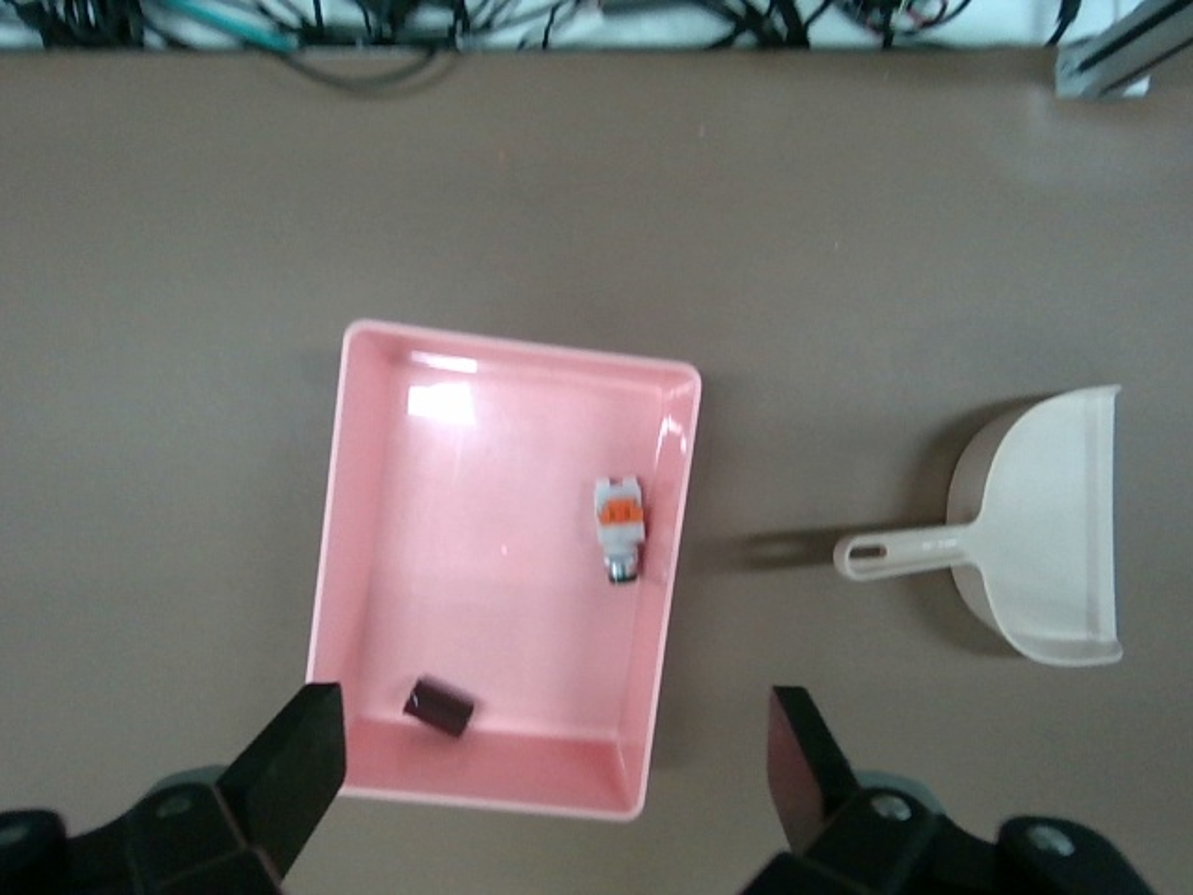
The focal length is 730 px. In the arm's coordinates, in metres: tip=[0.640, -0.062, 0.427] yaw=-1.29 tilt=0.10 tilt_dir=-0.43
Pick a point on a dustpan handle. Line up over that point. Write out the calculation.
Dustpan handle: at (884, 554)
Where the gripper would land: (556, 527)
Error right in the image ≈ 0.245 m
Error up in the image ≈ -0.020 m
Image right, in the arm's axes = (cos(yaw), sin(yaw)) = (cos(-1.29), sin(-1.29)) = (0.277, -0.961)
Image up, in the arm's axes = (-sin(yaw), cos(yaw)) = (0.961, 0.277)
Move = error right × image right + error up × image up = 0.245 × (0.277, -0.961) + (-0.020) × (0.961, 0.277) = (0.049, -0.241) m
Target = tip + move = (0.640, -0.062) + (0.049, -0.241) = (0.689, -0.303) m
Length of the move = √(0.049² + (-0.241)²) = 0.246 m
Lined up before moving (within 0.02 m)? 0.246 ≥ 0.02, so no
